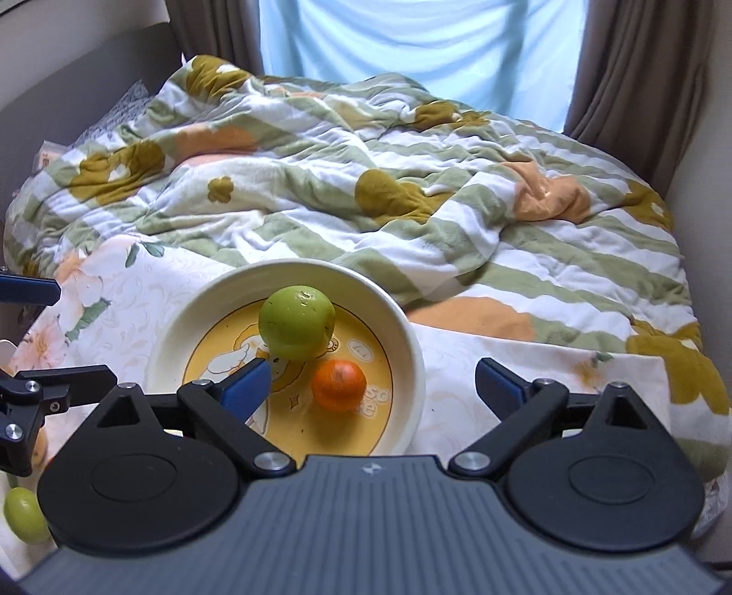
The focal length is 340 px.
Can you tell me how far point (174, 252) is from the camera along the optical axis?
34.2cm

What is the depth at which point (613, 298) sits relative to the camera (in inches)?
19.35

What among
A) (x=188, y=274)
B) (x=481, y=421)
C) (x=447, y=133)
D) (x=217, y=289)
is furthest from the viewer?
(x=447, y=133)

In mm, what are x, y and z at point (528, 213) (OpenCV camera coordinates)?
(316, -135, 623)

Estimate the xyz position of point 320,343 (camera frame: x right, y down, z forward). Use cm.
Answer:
(-3.3, 4.1, 22.2)

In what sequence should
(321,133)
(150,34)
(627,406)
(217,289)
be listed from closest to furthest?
(627,406) < (217,289) < (321,133) < (150,34)

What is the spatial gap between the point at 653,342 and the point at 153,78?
1.812 metres

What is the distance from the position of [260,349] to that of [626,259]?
676 millimetres

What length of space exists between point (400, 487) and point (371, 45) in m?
1.446

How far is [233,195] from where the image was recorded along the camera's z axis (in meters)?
0.648

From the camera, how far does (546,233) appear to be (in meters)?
0.617

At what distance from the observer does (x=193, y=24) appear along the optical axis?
3.318 ft

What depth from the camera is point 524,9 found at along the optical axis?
818 millimetres

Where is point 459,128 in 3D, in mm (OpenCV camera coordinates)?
(240, -411, 835)

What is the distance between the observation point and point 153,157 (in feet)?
2.489

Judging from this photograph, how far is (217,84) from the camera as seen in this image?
810 mm

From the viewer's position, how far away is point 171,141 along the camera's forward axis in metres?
0.749

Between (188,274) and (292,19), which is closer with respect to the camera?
(188,274)

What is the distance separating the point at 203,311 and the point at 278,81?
1.145 m

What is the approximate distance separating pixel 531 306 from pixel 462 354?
0.257m

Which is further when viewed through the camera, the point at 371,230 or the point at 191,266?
the point at 371,230

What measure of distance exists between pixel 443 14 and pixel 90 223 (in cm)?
131.7

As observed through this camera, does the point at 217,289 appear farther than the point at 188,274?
No
